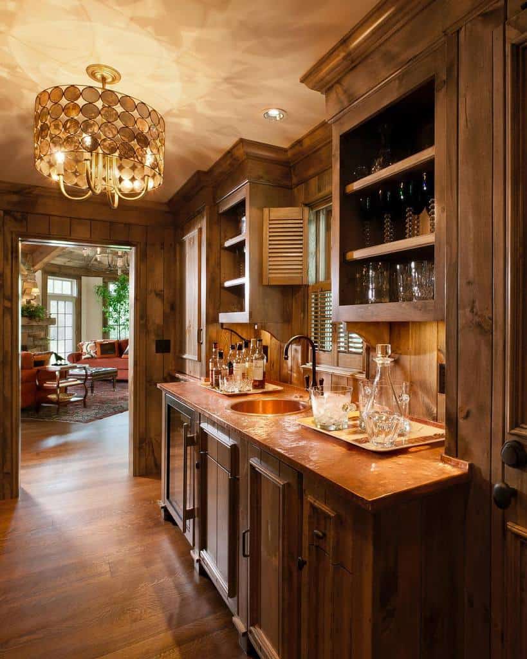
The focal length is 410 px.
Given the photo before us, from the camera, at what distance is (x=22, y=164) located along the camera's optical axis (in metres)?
2.82

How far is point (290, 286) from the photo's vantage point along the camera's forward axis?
2.63 metres

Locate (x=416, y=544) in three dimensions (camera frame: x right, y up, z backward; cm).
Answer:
(42, -59, -113)

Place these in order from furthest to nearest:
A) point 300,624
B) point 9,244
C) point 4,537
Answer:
1. point 9,244
2. point 4,537
3. point 300,624

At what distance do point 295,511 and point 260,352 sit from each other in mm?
1400

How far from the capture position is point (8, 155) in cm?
266

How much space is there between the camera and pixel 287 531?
139cm

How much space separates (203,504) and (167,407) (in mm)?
828

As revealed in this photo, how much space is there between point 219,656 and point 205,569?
46 cm

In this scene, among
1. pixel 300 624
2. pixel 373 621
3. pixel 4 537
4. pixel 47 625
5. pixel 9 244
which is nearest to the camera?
pixel 373 621

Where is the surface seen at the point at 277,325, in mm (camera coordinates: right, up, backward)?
(90, 27, -2621)

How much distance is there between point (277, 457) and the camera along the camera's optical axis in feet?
4.57

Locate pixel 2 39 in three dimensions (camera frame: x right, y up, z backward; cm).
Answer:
(-100, 111, -158)

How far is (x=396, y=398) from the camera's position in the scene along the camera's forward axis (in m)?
1.50

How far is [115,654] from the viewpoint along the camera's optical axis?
1700 millimetres

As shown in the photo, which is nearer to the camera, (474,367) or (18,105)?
(474,367)

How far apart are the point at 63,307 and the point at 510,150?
11357 millimetres

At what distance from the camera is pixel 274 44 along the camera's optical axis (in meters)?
1.59

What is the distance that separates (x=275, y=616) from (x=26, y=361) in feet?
19.7

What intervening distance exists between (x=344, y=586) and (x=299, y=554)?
0.25 meters

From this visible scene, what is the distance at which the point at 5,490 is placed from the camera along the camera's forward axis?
3203 mm

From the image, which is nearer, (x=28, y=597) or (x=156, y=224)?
(x=28, y=597)

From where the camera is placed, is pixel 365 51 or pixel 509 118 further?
pixel 365 51
